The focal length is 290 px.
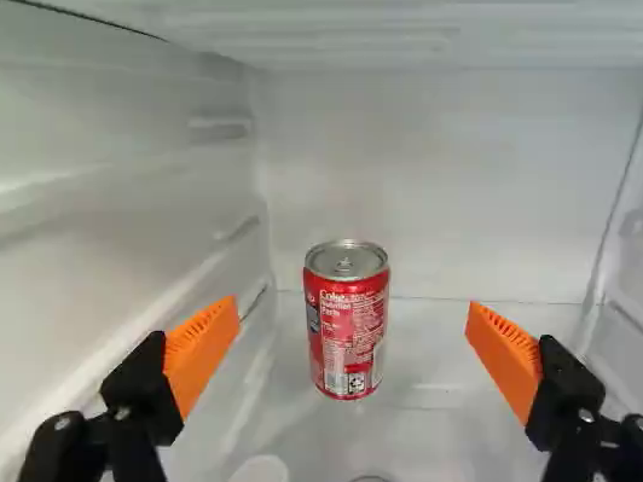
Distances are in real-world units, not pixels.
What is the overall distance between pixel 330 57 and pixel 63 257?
0.20 meters

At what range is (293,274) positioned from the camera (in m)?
0.36

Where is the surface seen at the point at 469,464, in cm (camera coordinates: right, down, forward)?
(16.6, 25.3, 30.5)

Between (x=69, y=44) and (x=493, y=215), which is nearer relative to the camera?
(x=69, y=44)

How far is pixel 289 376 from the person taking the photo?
1.249 ft

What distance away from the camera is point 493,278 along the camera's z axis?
0.31 meters

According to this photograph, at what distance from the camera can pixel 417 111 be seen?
0.870 feet

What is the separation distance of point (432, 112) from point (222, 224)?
215 mm

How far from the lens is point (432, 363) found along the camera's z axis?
0.36 meters

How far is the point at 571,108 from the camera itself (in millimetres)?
234

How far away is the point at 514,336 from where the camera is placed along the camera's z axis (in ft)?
0.43

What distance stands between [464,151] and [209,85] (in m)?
0.23

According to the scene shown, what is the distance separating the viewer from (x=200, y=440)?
0.24 meters

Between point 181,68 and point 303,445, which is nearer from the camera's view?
point 181,68

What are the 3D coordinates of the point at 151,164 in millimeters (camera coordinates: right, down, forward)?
(-98, -44, 180)

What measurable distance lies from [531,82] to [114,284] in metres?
0.34

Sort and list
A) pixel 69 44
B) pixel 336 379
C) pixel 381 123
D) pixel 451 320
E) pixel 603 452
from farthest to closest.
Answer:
pixel 451 320 → pixel 381 123 → pixel 336 379 → pixel 69 44 → pixel 603 452

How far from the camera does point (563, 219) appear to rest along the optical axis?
269 mm

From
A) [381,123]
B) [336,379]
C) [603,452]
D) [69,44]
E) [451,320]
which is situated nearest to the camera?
[603,452]

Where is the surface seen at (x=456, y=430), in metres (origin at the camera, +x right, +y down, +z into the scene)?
(0.165, 0.234, 0.336)

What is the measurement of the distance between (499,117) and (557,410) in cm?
24.8

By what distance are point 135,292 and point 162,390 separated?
0.08m

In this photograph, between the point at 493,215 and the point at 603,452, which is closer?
the point at 603,452
